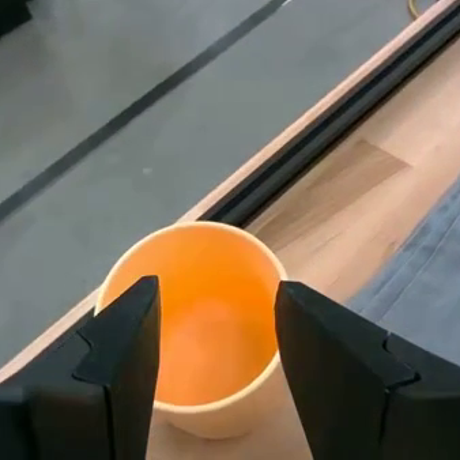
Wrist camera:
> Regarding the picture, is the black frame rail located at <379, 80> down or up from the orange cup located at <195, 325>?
up
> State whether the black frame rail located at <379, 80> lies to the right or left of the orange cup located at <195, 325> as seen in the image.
right
